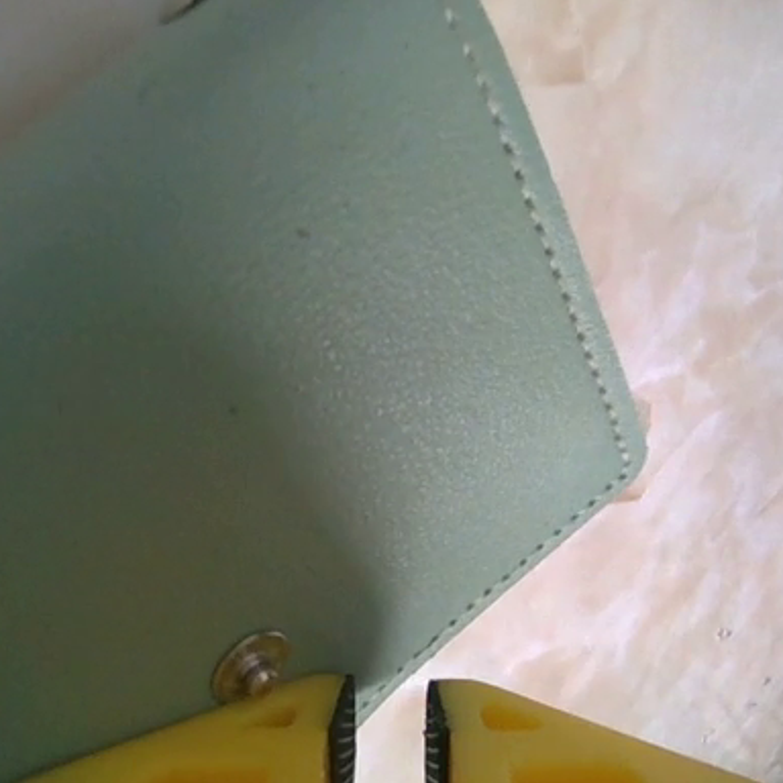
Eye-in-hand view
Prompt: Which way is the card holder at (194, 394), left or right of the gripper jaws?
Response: left

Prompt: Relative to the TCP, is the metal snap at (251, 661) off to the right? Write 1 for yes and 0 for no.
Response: 0

